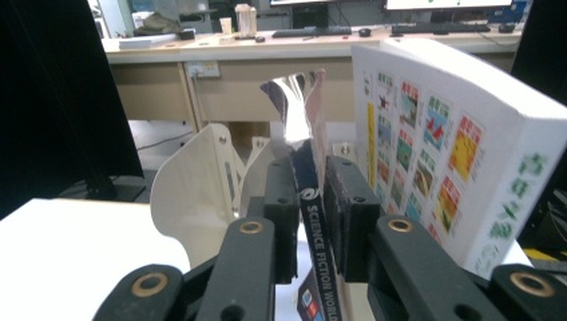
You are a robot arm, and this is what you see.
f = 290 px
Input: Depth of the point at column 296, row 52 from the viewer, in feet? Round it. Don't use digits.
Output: five feet
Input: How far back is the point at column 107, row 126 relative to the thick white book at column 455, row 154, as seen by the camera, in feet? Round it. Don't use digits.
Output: four feet
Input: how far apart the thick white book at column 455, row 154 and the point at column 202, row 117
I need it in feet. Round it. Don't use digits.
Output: six feet
